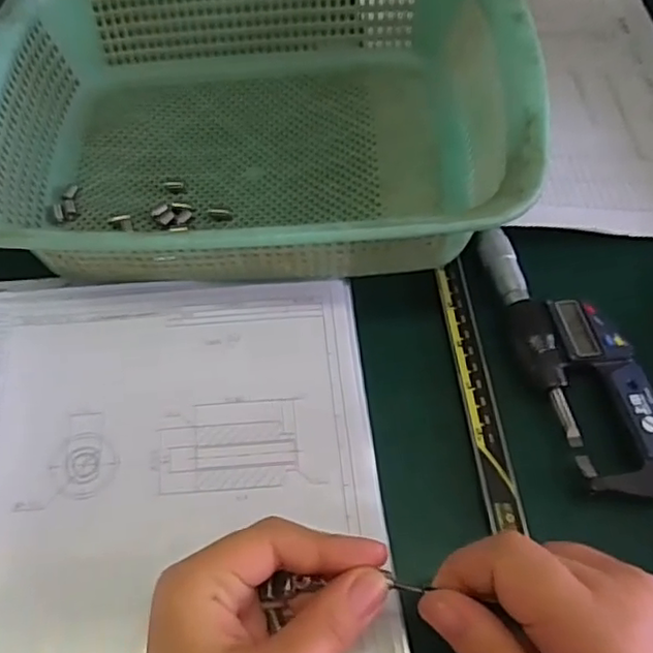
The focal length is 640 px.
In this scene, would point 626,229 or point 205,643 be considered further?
point 626,229

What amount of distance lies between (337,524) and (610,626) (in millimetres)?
118

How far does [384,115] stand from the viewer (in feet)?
1.36

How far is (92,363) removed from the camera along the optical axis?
32.3 centimetres

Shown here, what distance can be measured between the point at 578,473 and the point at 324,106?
270mm

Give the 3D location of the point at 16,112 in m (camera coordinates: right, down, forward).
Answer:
(-0.183, -0.126, 0.363)

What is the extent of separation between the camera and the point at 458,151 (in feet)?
1.28

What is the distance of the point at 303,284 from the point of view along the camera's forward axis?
1.157 feet

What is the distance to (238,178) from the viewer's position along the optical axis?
0.41 m

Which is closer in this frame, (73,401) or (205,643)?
(205,643)

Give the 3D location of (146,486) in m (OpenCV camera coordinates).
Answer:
(-0.086, 0.076, 0.292)

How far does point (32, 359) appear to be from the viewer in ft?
1.05

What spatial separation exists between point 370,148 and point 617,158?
0.15 meters

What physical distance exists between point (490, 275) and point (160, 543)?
22.9 cm

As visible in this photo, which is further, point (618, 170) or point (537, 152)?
point (618, 170)

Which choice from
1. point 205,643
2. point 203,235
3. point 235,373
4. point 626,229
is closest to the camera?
point 205,643

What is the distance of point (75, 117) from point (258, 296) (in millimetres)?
192

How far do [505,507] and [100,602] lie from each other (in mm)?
191

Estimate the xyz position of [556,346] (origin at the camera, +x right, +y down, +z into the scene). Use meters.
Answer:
(0.116, 0.011, 0.344)

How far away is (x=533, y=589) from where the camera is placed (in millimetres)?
214

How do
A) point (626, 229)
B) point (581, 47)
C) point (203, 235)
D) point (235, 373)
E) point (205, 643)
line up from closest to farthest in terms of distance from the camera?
point (205, 643) → point (203, 235) → point (235, 373) → point (626, 229) → point (581, 47)

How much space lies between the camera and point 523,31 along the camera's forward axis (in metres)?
0.35

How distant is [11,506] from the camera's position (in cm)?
28.1
